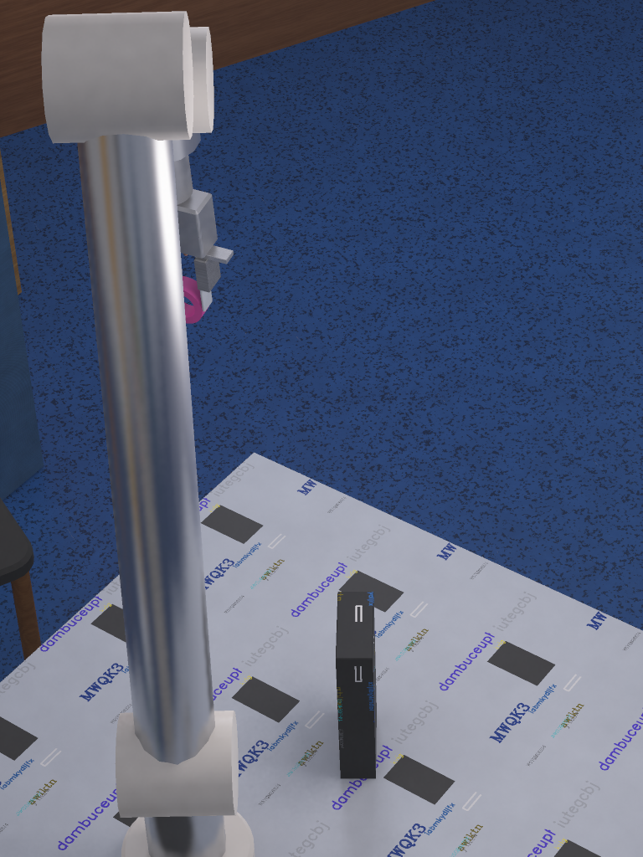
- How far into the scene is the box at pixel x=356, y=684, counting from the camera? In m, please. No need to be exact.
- 2.2 m
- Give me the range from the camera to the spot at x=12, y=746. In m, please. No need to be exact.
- 2.3 m
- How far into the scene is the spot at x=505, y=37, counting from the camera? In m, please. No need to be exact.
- 5.0 m
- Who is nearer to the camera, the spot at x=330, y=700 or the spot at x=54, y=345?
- the spot at x=330, y=700
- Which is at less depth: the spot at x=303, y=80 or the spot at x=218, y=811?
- the spot at x=218, y=811
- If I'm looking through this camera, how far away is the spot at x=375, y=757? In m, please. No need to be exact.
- 2.3 m
